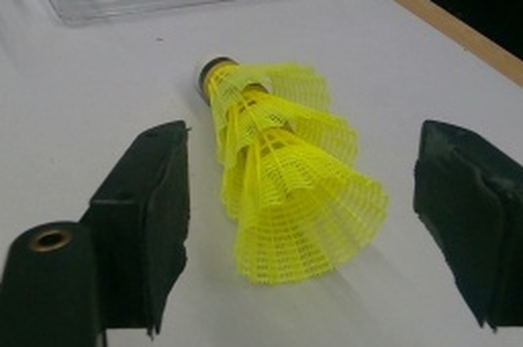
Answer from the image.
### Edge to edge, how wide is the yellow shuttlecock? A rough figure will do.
6cm

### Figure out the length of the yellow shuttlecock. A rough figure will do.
10cm

